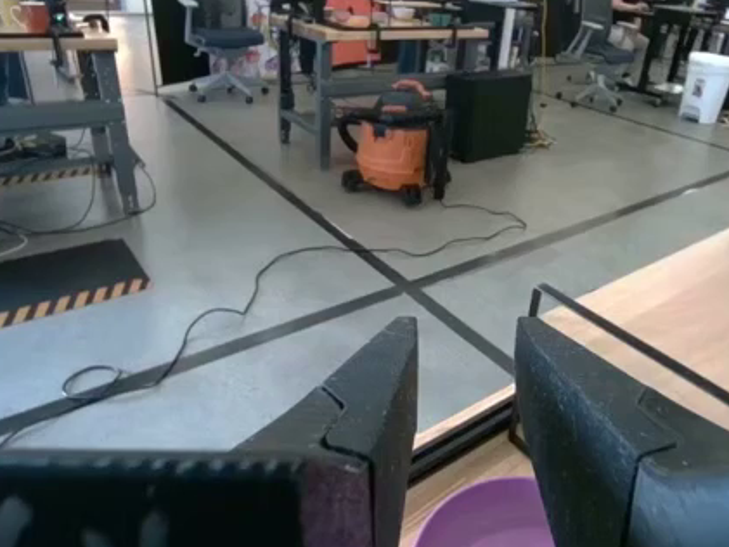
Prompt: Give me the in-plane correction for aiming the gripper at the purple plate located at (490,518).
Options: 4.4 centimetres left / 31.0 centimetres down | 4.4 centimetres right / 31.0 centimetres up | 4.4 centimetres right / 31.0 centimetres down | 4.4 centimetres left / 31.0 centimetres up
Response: 4.4 centimetres right / 31.0 centimetres down

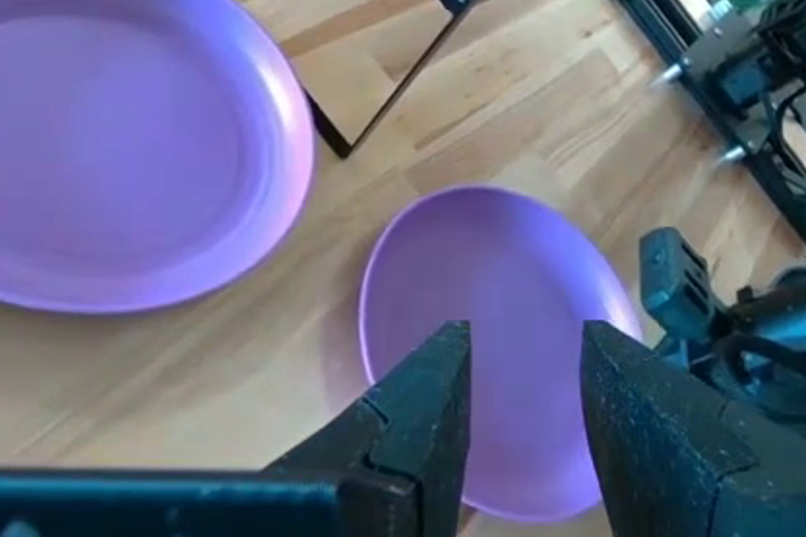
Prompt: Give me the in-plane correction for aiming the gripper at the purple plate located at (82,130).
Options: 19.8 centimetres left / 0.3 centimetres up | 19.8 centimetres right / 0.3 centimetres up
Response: 19.8 centimetres left / 0.3 centimetres up

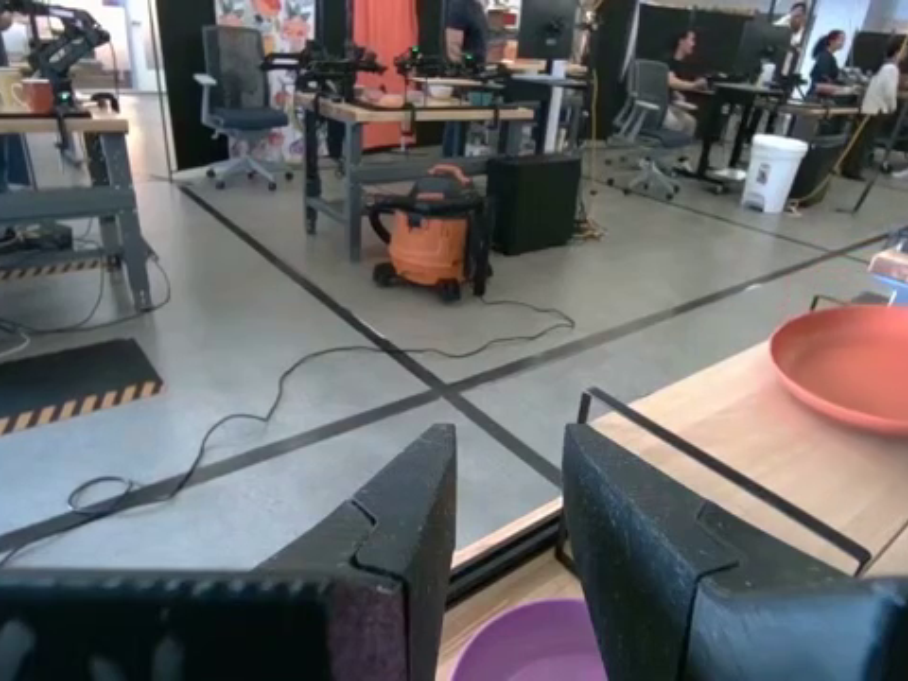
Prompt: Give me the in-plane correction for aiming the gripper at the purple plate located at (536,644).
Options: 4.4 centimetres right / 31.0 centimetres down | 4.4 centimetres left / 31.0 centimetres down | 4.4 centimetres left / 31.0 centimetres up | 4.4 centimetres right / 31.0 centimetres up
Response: 4.4 centimetres right / 31.0 centimetres down

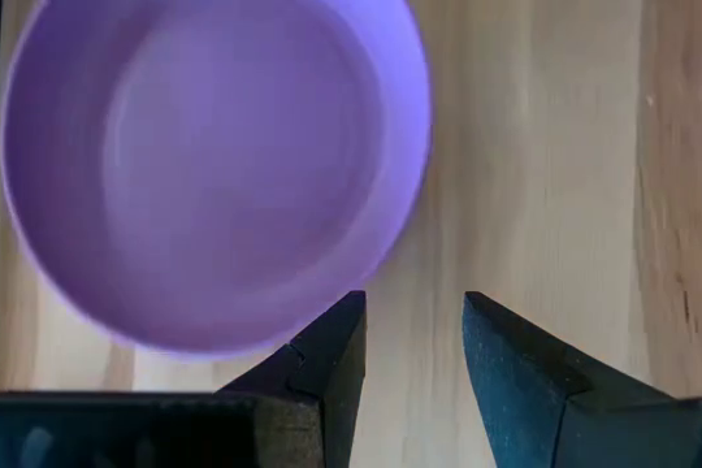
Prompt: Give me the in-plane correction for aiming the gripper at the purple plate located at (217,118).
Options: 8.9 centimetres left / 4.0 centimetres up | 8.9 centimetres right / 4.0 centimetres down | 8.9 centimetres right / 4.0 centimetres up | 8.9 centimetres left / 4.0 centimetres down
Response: 8.9 centimetres left / 4.0 centimetres up

